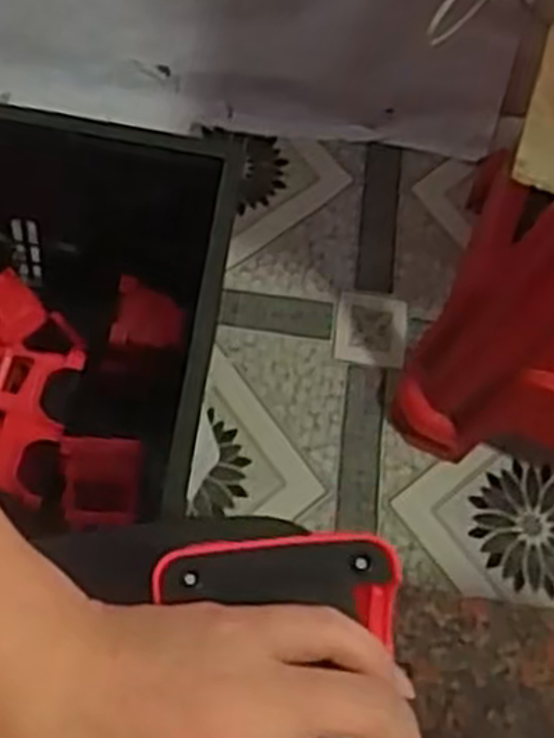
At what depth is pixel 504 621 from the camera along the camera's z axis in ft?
1.439

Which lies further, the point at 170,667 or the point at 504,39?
the point at 504,39

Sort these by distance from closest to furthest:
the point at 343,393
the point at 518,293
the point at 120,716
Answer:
1. the point at 120,716
2. the point at 518,293
3. the point at 343,393

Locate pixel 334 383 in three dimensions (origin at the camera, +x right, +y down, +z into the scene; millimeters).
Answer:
(66, 16, 1262)

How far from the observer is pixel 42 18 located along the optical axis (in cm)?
129.6

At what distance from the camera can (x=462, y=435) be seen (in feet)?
3.894

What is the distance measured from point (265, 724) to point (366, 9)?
1.104 m

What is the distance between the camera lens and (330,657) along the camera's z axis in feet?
1.036

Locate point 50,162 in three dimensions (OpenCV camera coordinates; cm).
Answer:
(-21.6, -19.7, 97.3)

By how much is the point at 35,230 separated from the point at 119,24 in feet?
1.152

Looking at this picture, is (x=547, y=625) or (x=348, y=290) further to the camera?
(x=348, y=290)

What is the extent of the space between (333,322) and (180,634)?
999 millimetres

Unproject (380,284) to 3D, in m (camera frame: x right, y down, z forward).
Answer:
(0.129, -0.109, 1.359)

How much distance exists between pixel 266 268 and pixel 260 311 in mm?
58

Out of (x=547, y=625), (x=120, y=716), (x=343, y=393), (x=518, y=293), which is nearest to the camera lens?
(x=120, y=716)

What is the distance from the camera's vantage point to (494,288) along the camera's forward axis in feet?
3.572

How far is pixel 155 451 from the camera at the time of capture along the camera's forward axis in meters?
0.971

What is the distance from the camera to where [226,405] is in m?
1.240

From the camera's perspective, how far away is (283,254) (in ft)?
4.410

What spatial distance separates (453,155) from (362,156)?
118mm

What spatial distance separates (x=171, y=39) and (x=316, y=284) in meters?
0.368

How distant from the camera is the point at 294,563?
34.9 cm

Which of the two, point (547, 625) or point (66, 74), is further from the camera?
point (66, 74)
